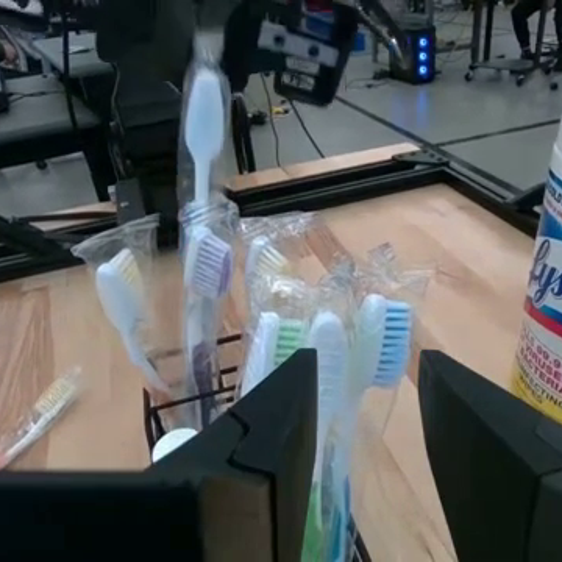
forward TCP travel left to the tall wrapped toothbrush seen at (203,174): 10.7cm
the tall wrapped toothbrush seen at (203,174) in-plane gripper correction: left: 5.6cm and up: 2.5cm
